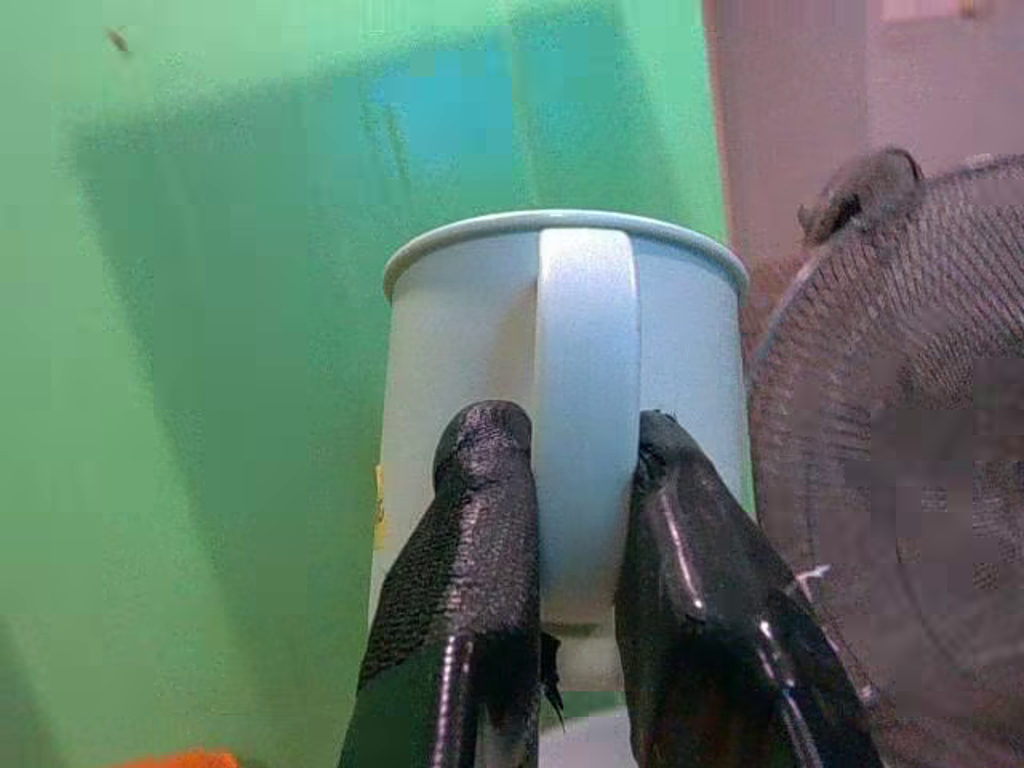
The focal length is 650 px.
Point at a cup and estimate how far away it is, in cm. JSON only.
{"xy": [592, 319], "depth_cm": 8.0}
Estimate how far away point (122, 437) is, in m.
0.277
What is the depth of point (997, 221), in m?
0.470
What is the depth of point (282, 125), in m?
0.267
